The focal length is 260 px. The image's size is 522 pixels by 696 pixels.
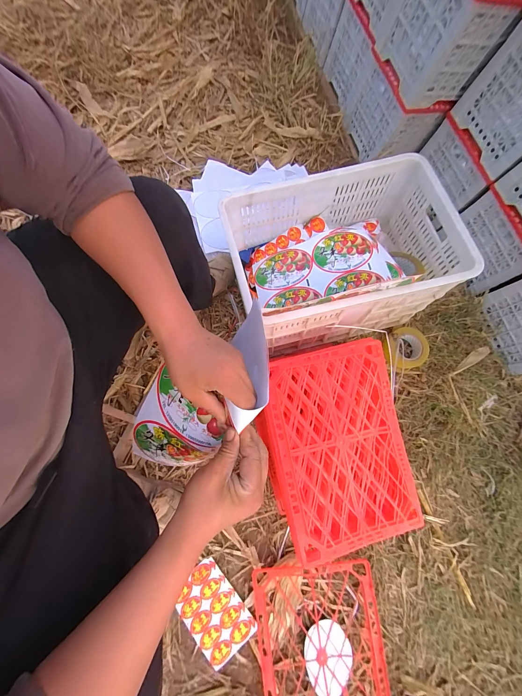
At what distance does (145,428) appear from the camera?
417mm

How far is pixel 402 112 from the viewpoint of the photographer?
81.7 centimetres

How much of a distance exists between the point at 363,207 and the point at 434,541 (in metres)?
0.925

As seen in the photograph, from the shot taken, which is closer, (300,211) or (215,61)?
(300,211)

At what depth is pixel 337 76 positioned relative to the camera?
40.90 inches

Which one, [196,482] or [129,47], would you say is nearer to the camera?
[196,482]

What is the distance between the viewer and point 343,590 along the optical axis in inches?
25.89

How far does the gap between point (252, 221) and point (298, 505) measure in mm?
704

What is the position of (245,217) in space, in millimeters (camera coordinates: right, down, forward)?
(-42, -347, 704)

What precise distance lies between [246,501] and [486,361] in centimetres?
93.1

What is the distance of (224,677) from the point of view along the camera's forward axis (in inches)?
23.71

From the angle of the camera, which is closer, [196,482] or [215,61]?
[196,482]

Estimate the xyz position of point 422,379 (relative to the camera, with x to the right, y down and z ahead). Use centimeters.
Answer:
(48.5, 9.5, 79.5)

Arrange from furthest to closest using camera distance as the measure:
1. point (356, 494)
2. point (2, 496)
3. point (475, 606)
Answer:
point (475, 606), point (356, 494), point (2, 496)

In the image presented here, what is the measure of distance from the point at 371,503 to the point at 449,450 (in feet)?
1.082

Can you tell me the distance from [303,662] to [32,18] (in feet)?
6.980

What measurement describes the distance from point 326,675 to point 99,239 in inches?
39.10

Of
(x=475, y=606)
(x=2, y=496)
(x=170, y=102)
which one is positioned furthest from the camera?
(x=170, y=102)

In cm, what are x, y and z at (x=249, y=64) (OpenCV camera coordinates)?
(-4.2, -104.4, 97.7)

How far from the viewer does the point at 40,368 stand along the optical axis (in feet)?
0.879

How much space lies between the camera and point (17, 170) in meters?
0.227

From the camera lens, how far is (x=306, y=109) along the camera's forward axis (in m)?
0.977

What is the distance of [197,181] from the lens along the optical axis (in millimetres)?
913
